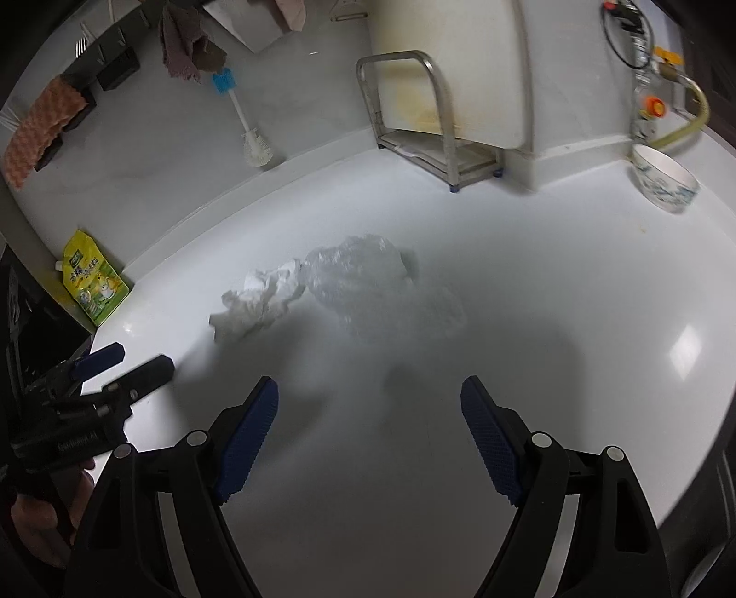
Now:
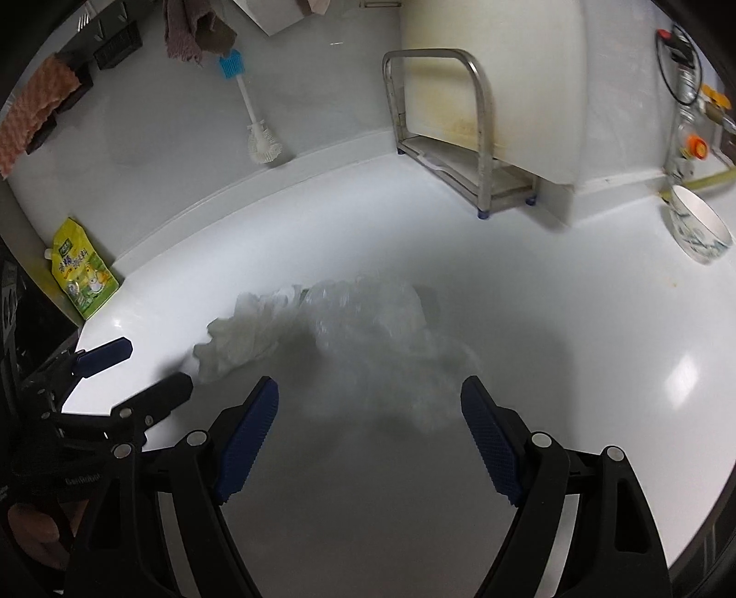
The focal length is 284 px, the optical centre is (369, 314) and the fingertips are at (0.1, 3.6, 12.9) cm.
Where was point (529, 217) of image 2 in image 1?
[497, 187]
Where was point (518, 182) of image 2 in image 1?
[483, 158]
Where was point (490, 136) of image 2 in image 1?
[449, 119]
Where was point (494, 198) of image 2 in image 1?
[462, 174]
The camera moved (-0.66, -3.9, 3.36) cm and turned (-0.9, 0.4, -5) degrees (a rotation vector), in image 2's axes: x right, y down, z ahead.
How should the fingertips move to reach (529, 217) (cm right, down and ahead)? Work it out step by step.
Same point in image 1: (497, 187)
Lens distortion: too large to triangulate
Depth by eye ≈ 25.0 cm
Right of the camera ≈ 16.8 cm
Down from the camera ≈ -10.1 cm
Offset = (right, down, depth) - fingertips = (16.8, -10.1, 25.0) - (0.1, 3.6, 12.9) = (16.7, -13.7, 12.1) cm
Is that point where the fingertips would close? no
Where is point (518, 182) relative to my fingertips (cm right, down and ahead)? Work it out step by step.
Same point in image 1: (483, 158)
Lens distortion: too large to triangulate
Depth by eye ≈ 25.2 cm
Right of the camera ≈ 16.1 cm
Down from the camera ≈ -14.2 cm
Offset = (right, down, depth) - fingertips = (16.1, -14.2, 25.2) - (0.1, 3.6, 12.9) = (16.0, -17.8, 12.3) cm
Is that point where the fingertips would close? no
